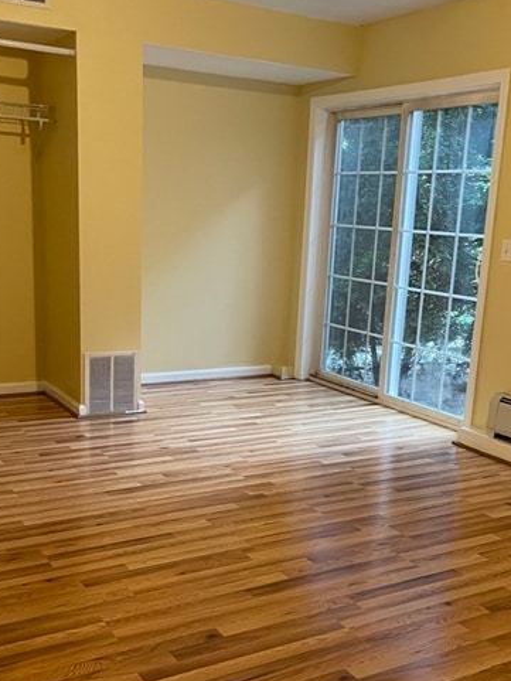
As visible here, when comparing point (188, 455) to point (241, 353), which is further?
point (241, 353)

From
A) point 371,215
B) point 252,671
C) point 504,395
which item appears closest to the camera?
point 252,671

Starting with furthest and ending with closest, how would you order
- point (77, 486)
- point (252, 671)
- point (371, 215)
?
point (371, 215) > point (77, 486) > point (252, 671)

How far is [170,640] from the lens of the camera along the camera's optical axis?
260 cm

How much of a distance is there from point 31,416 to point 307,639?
10.4 ft

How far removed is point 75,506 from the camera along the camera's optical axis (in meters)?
3.76

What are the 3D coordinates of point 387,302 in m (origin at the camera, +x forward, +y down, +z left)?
(5.89, -0.28, -0.96)

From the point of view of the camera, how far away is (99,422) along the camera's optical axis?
205 inches

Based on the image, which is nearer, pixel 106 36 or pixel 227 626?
pixel 227 626

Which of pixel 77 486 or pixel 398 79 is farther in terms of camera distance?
pixel 398 79

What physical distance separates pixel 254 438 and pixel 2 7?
2.85 m

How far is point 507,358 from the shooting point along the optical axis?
4801 millimetres

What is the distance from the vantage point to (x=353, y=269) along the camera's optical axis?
6.37m

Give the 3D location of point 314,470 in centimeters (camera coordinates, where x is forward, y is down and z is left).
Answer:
(441, 73, -33)

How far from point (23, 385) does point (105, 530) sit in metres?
2.71

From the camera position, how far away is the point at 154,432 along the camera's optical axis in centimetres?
504

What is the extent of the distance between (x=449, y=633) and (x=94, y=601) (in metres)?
1.27

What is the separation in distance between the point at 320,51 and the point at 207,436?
2.82 m

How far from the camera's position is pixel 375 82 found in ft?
19.0

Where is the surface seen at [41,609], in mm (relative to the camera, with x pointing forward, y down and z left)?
(2778, 948, 754)

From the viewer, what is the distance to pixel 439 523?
3700 millimetres

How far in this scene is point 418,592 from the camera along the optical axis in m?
2.99

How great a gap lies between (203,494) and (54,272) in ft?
7.71
